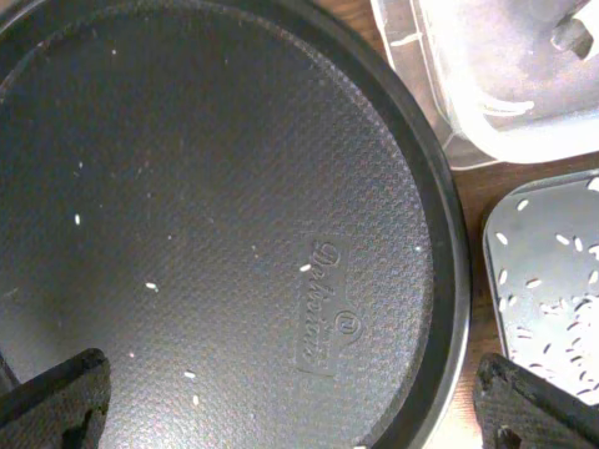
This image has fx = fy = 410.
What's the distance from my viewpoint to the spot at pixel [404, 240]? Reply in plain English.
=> Close to 21.9 cm.
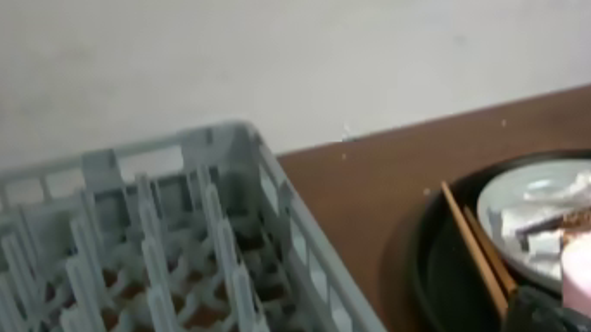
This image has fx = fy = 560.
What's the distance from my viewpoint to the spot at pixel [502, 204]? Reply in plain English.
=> Close to 51.8 cm.
